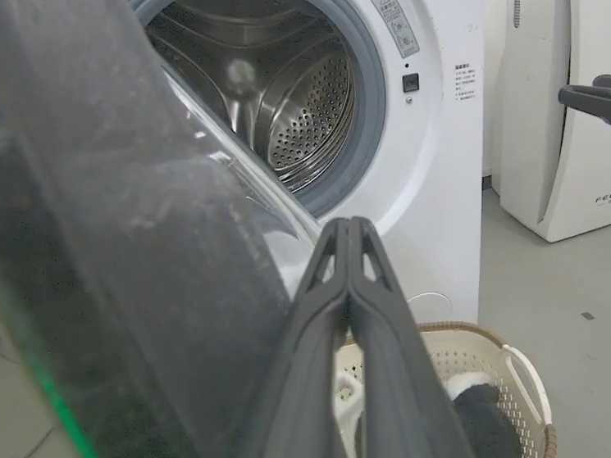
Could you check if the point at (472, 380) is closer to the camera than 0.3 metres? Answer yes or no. no
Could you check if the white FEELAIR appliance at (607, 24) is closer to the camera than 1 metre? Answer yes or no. yes
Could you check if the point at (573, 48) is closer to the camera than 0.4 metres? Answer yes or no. no
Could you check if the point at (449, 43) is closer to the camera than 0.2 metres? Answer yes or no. no
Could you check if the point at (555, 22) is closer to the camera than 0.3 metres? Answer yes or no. no
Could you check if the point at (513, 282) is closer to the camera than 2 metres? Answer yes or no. yes
